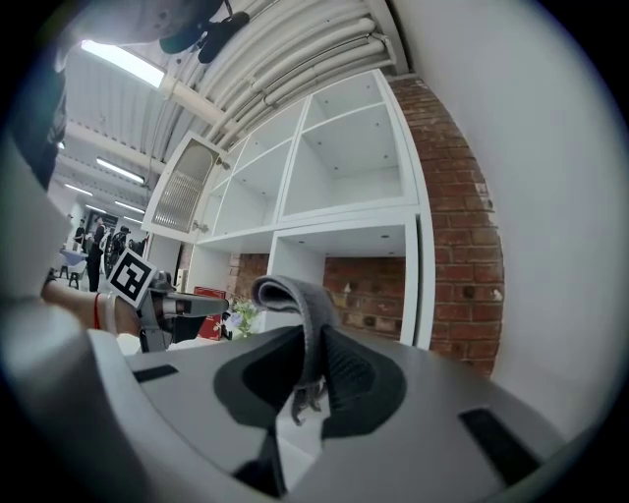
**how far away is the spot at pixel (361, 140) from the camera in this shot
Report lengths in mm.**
385

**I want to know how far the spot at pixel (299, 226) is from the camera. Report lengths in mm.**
295

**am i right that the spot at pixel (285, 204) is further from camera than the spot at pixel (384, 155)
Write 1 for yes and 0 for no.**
0

